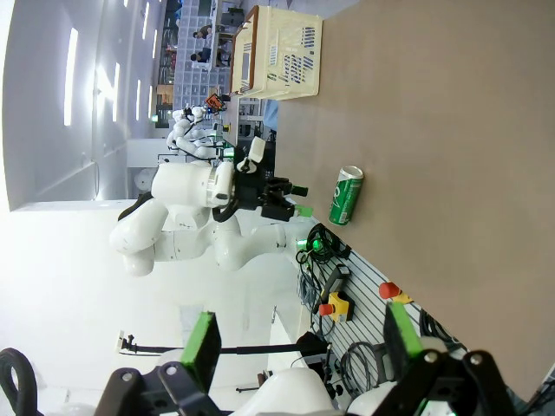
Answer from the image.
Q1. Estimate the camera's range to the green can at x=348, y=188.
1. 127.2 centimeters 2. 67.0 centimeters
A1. 2

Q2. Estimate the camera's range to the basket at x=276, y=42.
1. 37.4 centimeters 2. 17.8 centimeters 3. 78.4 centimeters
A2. 3

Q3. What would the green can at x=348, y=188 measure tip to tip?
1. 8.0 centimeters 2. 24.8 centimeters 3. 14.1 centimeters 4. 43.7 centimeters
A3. 3

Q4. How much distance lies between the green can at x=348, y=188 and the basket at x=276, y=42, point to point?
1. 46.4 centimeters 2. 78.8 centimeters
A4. 1

